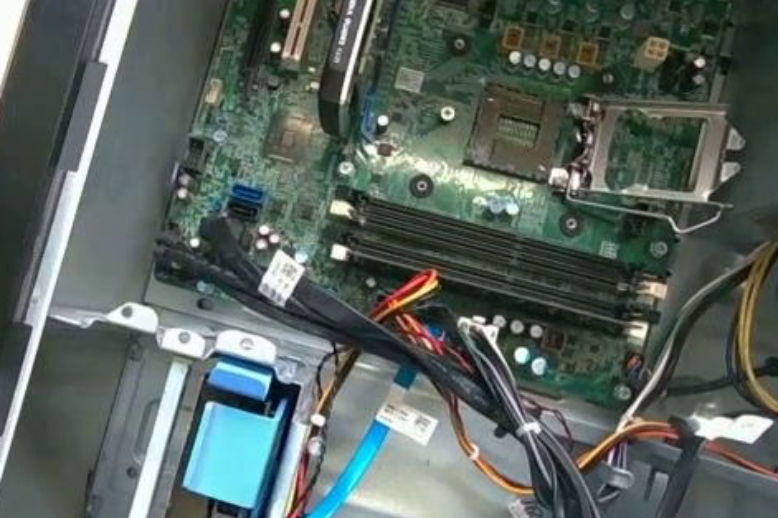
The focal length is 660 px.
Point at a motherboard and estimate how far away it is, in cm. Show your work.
Position in the image: (494, 106)
Endpoints: (221, 30), (725, 179)
Apparent span = √((725 - 221)² + (179 - 30)²) = 526 px
Physical span ≈ 25.0 cm
Distance from the camera = focal length × physical span / apparent span = 660 × 25.0 / 526 = 31.4 cm
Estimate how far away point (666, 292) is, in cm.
32.1
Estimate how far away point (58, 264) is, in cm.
18.1
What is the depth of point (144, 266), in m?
0.324
